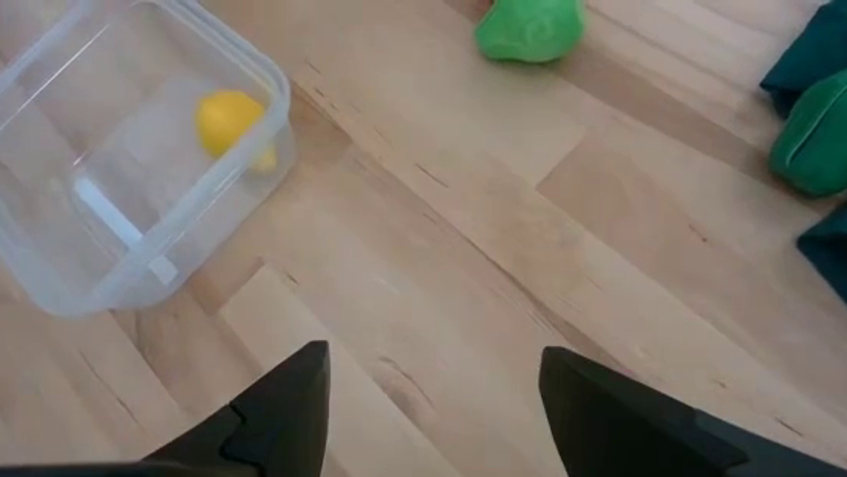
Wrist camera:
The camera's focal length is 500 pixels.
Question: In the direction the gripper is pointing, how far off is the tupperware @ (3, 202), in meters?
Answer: Roughly 0.198 meters ahead of the tips.

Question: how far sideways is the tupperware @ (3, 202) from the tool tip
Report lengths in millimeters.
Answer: About 238 millimeters to the left, I think.

